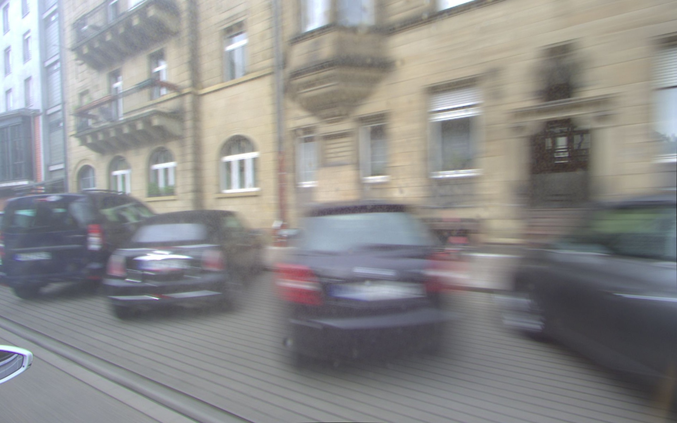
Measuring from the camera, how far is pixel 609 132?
6.61 meters

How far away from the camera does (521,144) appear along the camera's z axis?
743 cm

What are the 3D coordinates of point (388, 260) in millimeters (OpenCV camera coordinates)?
(396, 327, 2757)

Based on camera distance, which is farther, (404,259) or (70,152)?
(70,152)

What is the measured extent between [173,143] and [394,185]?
911 centimetres

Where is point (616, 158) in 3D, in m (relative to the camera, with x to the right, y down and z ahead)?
(5.21, -1.07, 6.49)

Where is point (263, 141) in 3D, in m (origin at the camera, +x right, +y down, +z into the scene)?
(-2.46, -2.41, 11.27)

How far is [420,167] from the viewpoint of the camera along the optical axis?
8.48 metres

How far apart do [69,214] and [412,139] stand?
7.15 metres

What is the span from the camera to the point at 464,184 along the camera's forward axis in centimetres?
793

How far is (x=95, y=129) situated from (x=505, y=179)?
15581mm

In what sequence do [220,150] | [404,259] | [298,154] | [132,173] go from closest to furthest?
[404,259], [298,154], [220,150], [132,173]

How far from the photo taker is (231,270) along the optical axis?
4700 mm

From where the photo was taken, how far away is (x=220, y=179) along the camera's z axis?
41.3ft

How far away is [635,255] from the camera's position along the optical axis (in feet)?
8.95

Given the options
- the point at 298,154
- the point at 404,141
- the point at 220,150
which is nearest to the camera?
the point at 404,141

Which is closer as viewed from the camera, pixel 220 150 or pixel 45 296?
pixel 45 296

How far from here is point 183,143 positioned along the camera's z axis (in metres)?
12.9

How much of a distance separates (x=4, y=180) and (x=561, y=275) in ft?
101

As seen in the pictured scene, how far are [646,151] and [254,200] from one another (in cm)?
992

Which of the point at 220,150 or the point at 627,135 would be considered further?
the point at 220,150

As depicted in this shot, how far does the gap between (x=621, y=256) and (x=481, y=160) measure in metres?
5.31

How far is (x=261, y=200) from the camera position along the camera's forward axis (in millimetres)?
11387
